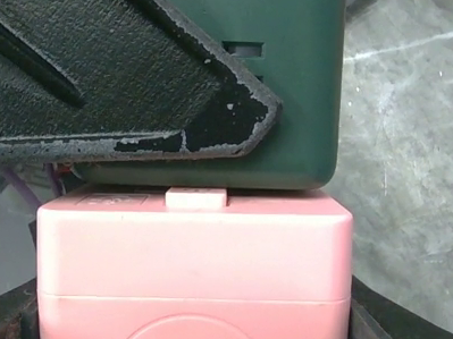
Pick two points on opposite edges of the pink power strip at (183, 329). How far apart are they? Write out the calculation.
Real size ≈ 5.7 cm
Opposite edges: (41, 329), (346, 329)
Apparent size = 346 − 41 = 305 px
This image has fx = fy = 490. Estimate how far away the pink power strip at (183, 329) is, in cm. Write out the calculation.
Distance from the camera = focal length × real size ÷ apparent size = 490 × 5.7 ÷ 305 = 9.2 cm
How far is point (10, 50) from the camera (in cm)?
8.4
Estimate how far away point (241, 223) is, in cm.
8.9
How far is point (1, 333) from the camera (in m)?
0.08
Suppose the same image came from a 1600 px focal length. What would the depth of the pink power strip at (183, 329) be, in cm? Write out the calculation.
Distance from the camera = focal length × real size ÷ apparent size = 1600 × 5.7 ÷ 305 = 29.9 cm
